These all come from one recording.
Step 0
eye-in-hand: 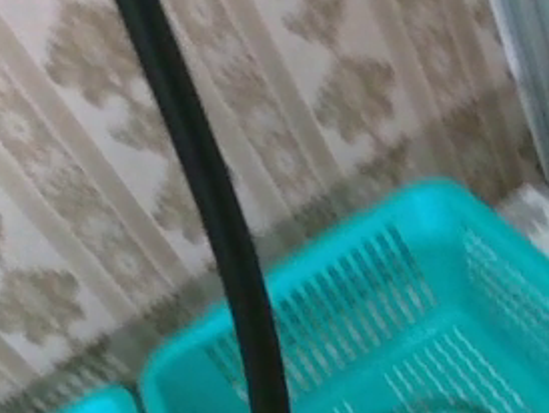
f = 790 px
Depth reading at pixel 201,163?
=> Close to 59 millimetres.
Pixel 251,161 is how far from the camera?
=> It's roughly 583 millimetres from the lens.
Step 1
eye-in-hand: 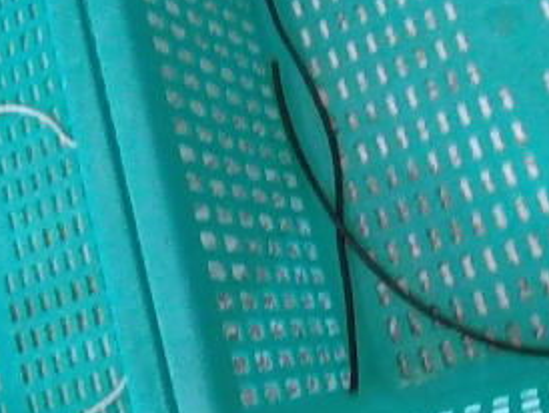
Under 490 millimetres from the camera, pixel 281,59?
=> Yes
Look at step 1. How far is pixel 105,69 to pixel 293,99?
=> 107 millimetres
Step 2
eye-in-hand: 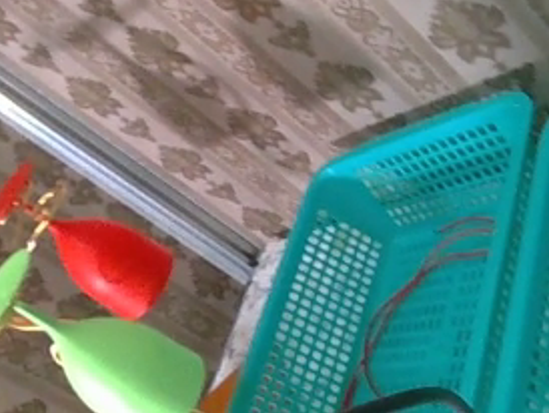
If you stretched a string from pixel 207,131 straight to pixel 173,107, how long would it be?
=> That's roughly 47 millimetres.
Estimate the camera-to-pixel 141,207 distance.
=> I'd estimate 1002 millimetres.
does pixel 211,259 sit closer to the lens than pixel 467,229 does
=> No
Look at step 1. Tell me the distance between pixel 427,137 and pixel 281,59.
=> Best guess: 76 millimetres.
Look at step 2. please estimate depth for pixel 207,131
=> It's 880 millimetres away.
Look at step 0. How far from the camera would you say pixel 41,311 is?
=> Estimated at 579 millimetres.
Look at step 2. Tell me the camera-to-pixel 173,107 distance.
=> 864 millimetres.
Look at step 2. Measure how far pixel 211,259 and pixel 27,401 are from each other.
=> I get 307 millimetres.
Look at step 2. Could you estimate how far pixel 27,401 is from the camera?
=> I'd estimate 867 millimetres.
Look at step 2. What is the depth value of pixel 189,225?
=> Maybe 1016 millimetres.
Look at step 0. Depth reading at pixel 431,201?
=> 556 millimetres or so.
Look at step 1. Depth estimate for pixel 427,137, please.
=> I'd estimate 330 millimetres.
